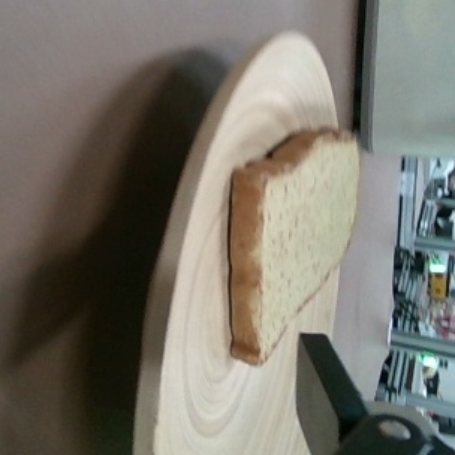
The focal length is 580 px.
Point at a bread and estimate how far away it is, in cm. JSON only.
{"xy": [294, 238], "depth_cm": 29.7}
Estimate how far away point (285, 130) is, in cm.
31.3
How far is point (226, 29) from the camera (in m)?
0.332
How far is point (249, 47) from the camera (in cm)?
36.9
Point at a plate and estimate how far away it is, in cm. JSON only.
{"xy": [232, 380], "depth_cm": 28.3}
